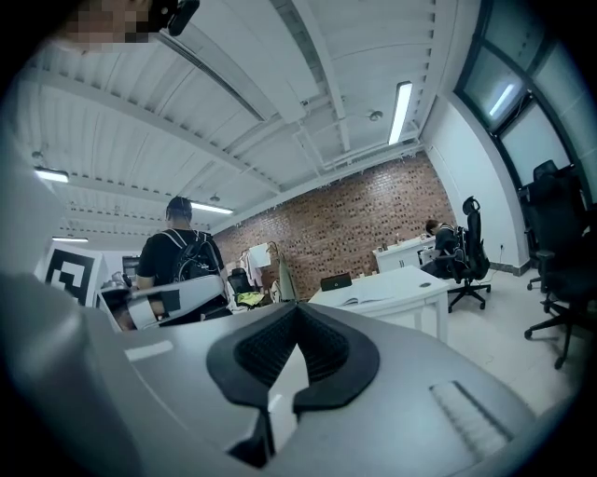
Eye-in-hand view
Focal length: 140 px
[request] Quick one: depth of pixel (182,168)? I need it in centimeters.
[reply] Seen from the camera, pixel (182,168) lies at a depth of 181.9 centimeters.
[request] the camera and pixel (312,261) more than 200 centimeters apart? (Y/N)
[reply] Y
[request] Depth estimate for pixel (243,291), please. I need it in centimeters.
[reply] The z-distance from the camera to pixel (243,291) is 281.7 centimeters.
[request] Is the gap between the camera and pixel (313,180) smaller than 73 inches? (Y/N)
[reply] N
